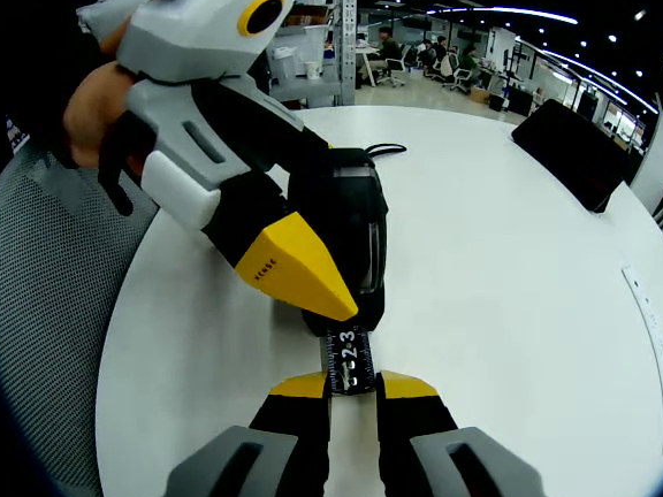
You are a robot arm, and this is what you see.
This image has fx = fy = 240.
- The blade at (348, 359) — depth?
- around 11.4 centimetres
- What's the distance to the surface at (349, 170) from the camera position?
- around 10.1 centimetres
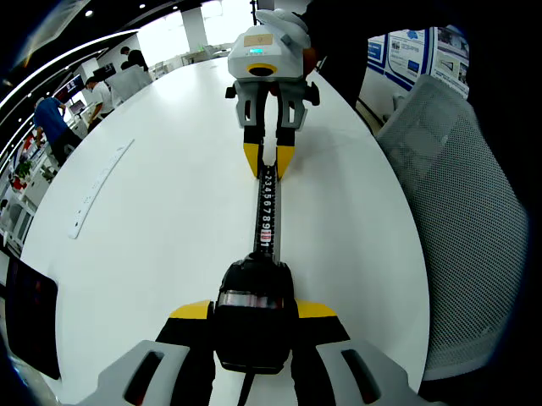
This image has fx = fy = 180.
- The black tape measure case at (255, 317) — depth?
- around 7.7 centimetres
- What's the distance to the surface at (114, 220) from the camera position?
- around 22.5 centimetres
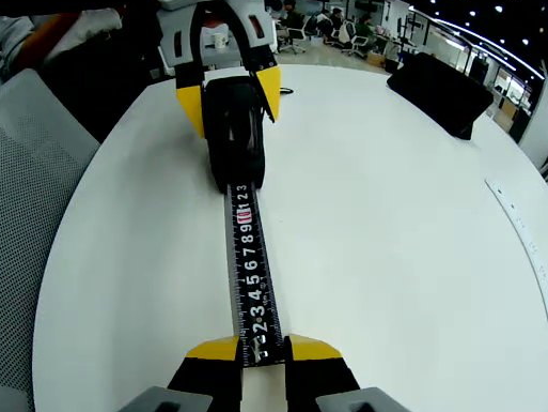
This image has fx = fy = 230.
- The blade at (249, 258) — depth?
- around 14.1 centimetres
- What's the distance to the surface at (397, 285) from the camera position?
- around 14.1 centimetres
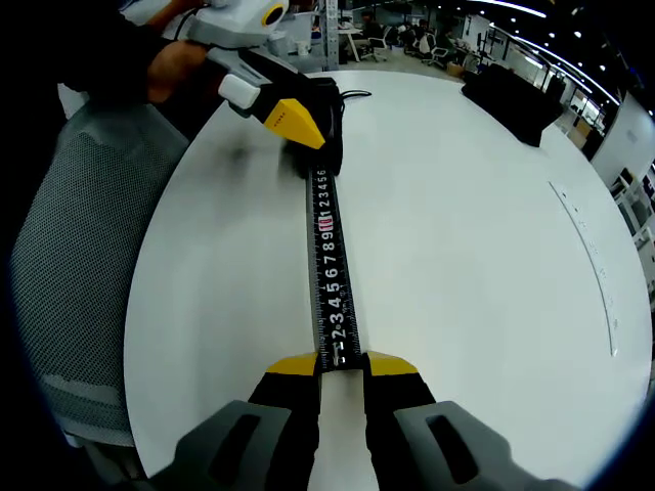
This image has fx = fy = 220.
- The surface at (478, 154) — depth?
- around 22.5 centimetres
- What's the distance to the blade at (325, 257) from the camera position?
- around 14.5 centimetres
